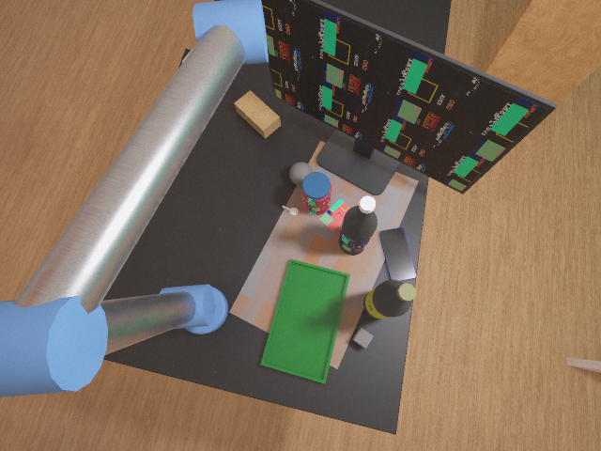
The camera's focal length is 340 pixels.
the box at (257, 114) depth beyond the tray at (306, 320): 14.0 centimeters
which nearer the monitor at (392, 99) vs the jar at (315, 193): the monitor
farther object (pixel (328, 144) | pixel (397, 39)): pixel (328, 144)
